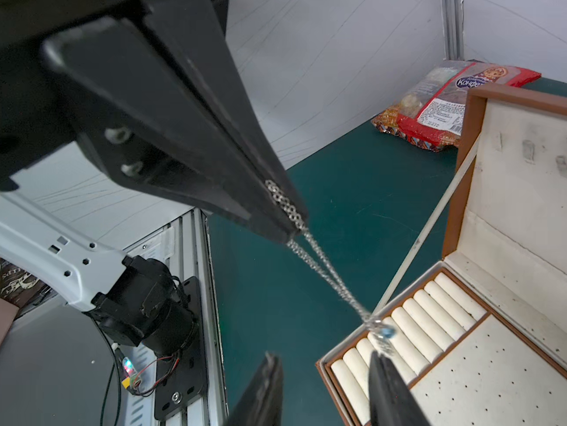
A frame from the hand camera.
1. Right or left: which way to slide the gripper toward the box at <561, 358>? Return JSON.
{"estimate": "right"}
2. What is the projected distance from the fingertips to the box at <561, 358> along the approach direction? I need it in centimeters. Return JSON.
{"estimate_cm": 10.0}
